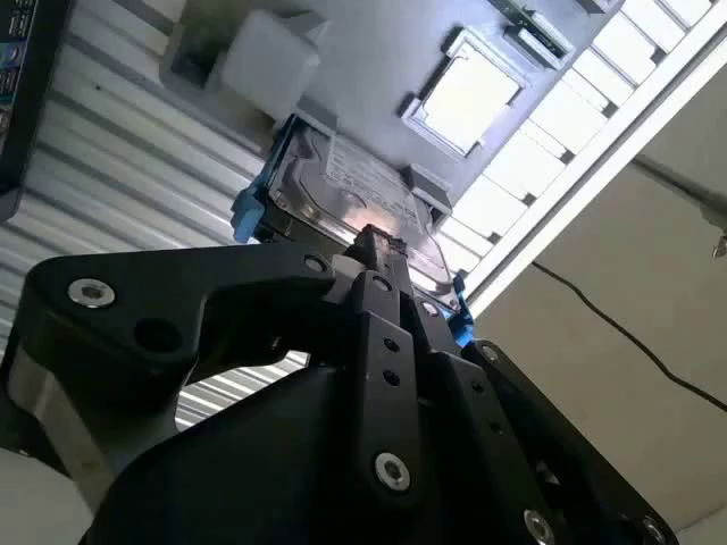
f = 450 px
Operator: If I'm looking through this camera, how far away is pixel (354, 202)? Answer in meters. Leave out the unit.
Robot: 0.210
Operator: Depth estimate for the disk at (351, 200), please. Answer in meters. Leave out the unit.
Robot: 0.210
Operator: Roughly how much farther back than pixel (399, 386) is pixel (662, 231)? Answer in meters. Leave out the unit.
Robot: 1.138
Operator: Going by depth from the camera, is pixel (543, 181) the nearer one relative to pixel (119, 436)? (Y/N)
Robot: N
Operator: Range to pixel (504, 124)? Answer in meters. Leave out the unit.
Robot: 0.301
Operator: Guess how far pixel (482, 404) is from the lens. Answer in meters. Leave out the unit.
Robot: 0.084
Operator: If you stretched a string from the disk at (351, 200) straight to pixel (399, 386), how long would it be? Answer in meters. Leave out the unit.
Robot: 0.142
